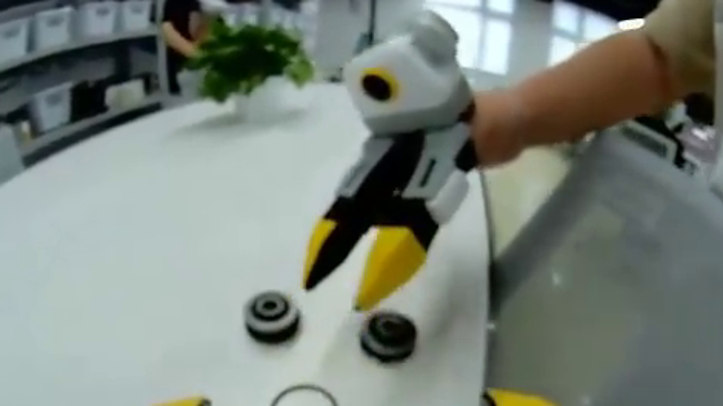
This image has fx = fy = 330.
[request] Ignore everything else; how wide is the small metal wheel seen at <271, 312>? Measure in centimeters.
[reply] 4.1 centimeters
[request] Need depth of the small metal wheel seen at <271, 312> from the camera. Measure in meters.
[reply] 0.236 meters
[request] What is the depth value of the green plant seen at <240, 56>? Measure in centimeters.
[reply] 68.8 centimeters
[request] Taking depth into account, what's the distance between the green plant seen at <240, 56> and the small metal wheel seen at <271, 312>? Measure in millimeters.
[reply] 721 millimeters
